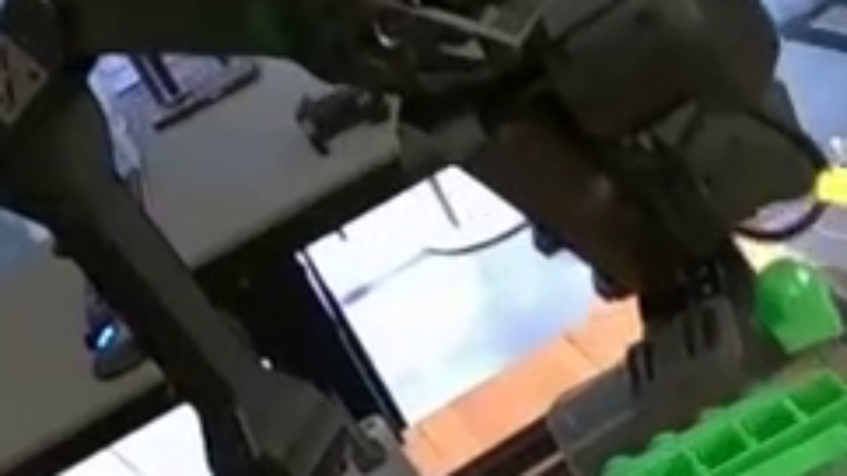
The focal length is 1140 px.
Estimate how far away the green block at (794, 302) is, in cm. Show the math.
Actual span ≈ 4.1 cm
Opposite edges: (774, 262), (815, 344)
Span in the image = sqrt((815 - 774)^2 + (344 - 262)^2) = 92 px
Distance = focal length * actual span / span in the image = 1140 * 4.1 / 92 = 50.8 cm
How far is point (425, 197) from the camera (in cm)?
338.4
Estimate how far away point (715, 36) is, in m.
0.403
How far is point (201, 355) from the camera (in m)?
0.650
